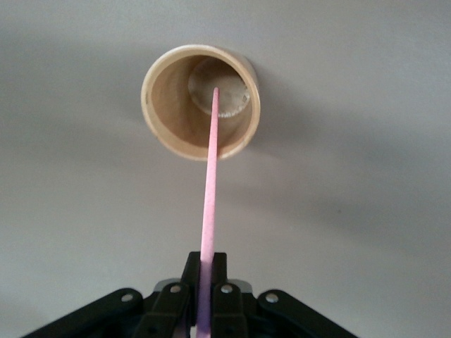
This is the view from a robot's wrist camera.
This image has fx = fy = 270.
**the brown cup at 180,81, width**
Something like 0.083 m.

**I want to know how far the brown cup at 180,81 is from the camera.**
About 0.266 m.

